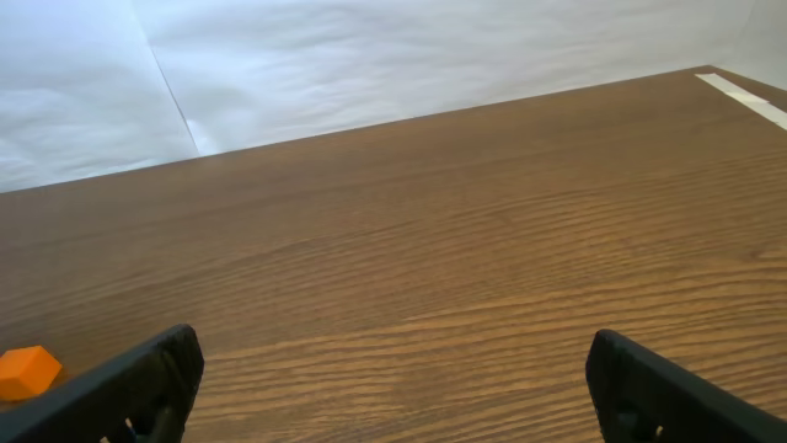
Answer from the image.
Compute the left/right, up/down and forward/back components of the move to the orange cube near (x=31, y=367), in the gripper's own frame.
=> 268 mm left; 157 mm down; 131 mm forward.
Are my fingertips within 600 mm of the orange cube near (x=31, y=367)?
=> Yep.
